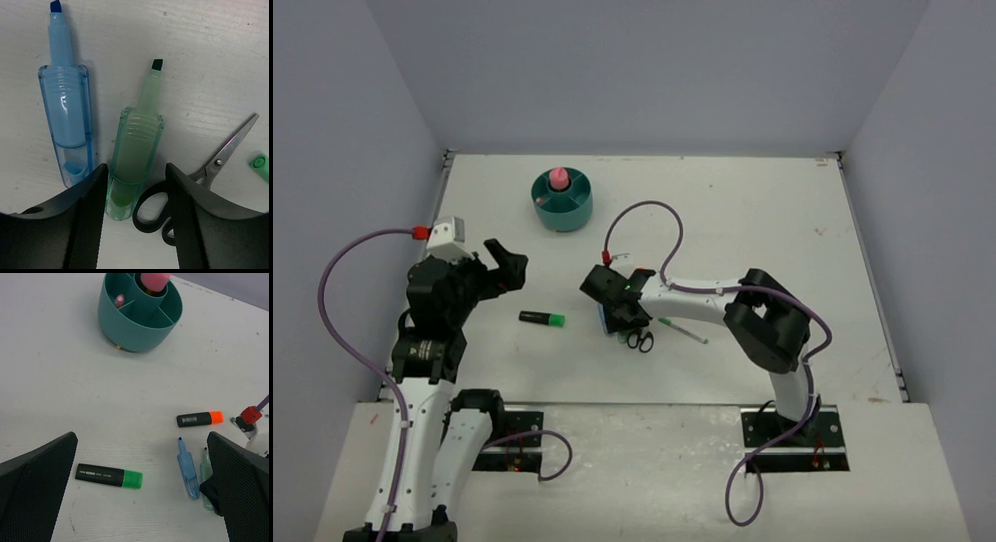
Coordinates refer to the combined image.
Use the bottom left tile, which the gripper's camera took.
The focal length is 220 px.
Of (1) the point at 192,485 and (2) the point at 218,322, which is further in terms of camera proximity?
(2) the point at 218,322

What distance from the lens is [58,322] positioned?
1.376 feet

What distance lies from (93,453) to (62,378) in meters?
0.14

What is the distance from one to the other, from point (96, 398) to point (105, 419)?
3.9 cm

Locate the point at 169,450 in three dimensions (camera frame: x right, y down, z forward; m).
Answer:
(0.065, 0.080, 0.405)

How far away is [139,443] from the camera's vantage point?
0.39 meters

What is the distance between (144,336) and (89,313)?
14.0 cm

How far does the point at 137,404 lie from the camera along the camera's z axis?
41.6cm

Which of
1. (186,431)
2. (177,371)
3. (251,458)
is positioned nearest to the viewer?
(251,458)

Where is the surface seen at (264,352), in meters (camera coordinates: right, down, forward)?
(0.369, -0.156, 0.592)

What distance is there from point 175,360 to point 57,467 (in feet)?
1.33

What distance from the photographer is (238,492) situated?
94 millimetres

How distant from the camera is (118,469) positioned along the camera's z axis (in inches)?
13.99

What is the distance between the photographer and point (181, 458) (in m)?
0.40

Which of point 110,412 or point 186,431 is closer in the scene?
point 110,412

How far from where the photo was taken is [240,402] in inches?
19.76

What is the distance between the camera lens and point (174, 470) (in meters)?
0.40
